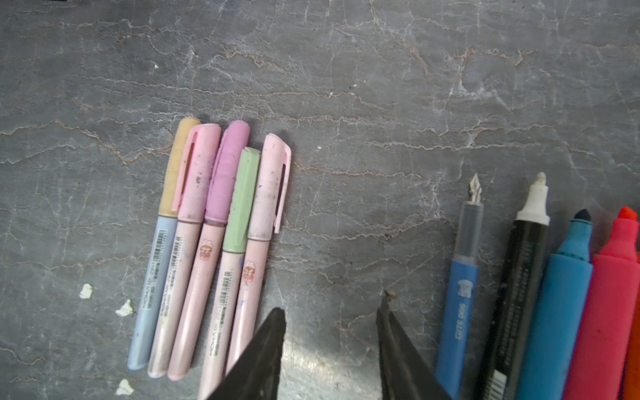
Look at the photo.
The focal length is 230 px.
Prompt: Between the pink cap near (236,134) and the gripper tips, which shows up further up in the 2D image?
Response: the pink cap near (236,134)

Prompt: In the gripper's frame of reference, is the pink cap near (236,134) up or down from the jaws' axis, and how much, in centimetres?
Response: up: 5.7 centimetres

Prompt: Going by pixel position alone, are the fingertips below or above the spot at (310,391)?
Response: above

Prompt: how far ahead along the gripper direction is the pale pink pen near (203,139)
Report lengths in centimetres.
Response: 7.4 centimetres

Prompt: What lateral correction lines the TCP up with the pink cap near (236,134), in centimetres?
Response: left: 5.5 centimetres

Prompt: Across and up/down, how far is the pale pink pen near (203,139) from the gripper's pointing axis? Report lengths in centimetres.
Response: left: 7.6 centimetres; up: 5.5 centimetres

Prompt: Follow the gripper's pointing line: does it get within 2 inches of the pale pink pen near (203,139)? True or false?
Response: false

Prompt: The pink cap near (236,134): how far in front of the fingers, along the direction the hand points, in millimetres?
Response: 76 millimetres

